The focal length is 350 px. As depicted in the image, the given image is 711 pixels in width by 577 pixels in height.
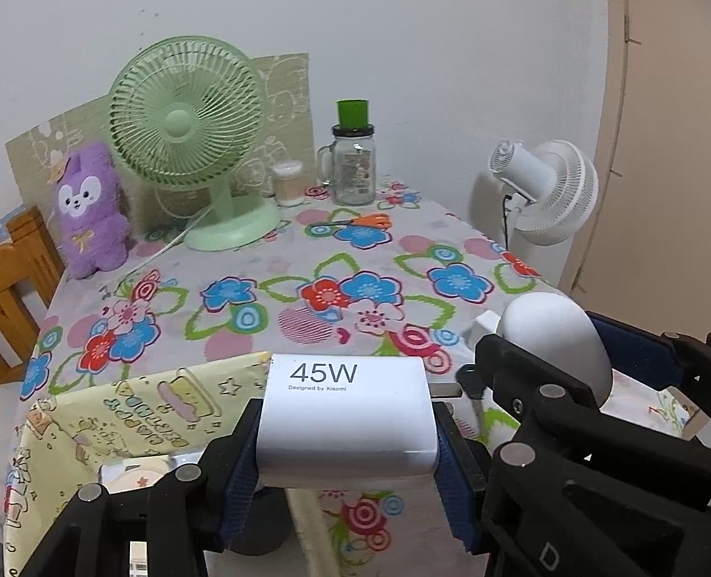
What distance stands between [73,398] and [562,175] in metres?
0.926

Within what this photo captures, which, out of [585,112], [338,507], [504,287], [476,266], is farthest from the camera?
[585,112]

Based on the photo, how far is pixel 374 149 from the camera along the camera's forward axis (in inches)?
22.15

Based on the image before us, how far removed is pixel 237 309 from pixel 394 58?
0.592 metres

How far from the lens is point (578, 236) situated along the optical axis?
1.172m

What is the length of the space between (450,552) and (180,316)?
1.214ft

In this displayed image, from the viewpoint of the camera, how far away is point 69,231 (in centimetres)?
41.8

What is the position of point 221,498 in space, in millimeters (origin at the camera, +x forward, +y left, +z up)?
(63, 30, -47)

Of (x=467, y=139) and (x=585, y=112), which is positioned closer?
(x=467, y=139)

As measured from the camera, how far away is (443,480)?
84 millimetres

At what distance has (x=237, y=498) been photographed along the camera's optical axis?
0.070 metres

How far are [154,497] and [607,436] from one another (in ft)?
0.320

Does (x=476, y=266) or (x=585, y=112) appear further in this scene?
(x=585, y=112)

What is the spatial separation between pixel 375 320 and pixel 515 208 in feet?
1.950

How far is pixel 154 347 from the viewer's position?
13.26 inches

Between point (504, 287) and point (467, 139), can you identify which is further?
point (467, 139)

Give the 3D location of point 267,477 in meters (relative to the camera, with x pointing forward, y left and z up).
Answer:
(0.092, 0.027, -0.057)

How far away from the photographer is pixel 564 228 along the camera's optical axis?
2.276ft

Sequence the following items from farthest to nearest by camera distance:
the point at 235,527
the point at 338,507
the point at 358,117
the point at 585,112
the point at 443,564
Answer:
the point at 585,112 → the point at 358,117 → the point at 338,507 → the point at 443,564 → the point at 235,527

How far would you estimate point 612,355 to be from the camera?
0.354 ft

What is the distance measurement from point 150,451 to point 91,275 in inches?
16.55

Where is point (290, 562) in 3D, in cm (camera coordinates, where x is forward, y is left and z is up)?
(17.0, 4.1, -17.6)

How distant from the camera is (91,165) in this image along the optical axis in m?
0.425
